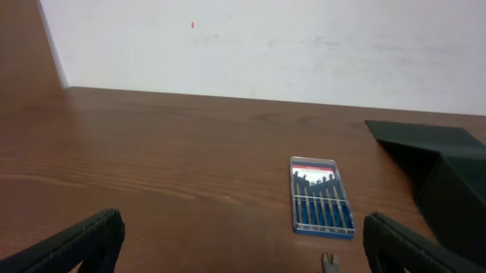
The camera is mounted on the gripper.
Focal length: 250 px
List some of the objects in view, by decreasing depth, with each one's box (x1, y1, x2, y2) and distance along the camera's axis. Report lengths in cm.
blue screwdriver set case: [290, 157, 356, 240]; 30.7 cm
black box: [366, 121, 486, 267]; 27.5 cm

